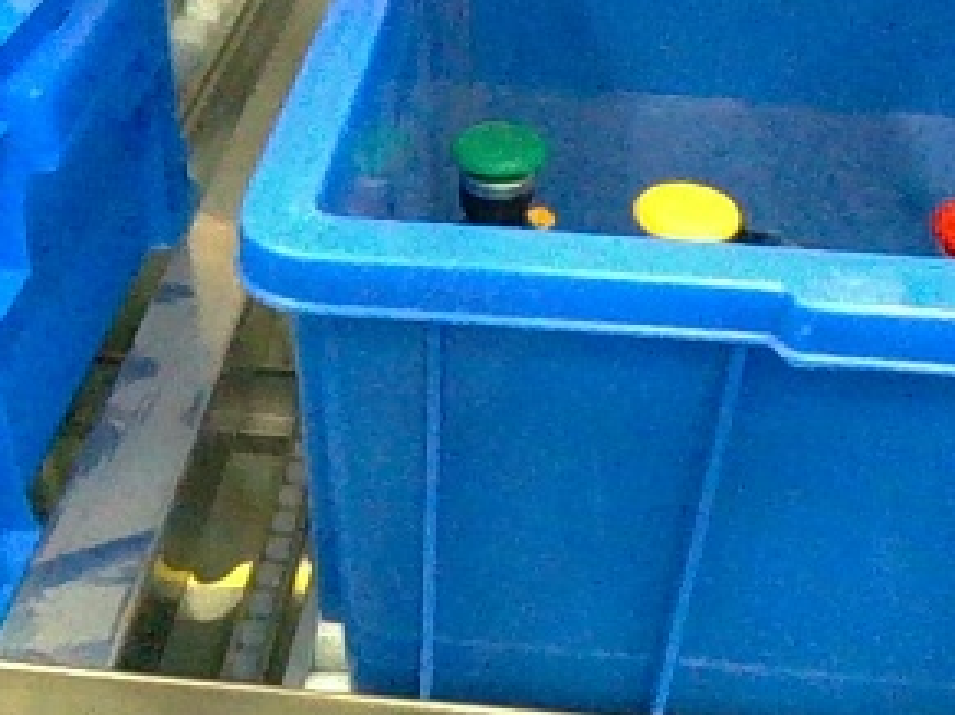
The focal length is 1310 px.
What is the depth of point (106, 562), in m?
0.44
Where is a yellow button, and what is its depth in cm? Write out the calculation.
Location: (677, 211)
Opposite edges: (635, 211), (740, 211)
Span in pixels = 740 - 635 = 105 px
Actual span ≈ 4.5 cm
Distance from the camera = focal length × actual span / span in pixels = 1310 × 4.5 / 105 = 56.1 cm
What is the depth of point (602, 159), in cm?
72.2
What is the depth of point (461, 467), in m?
0.33
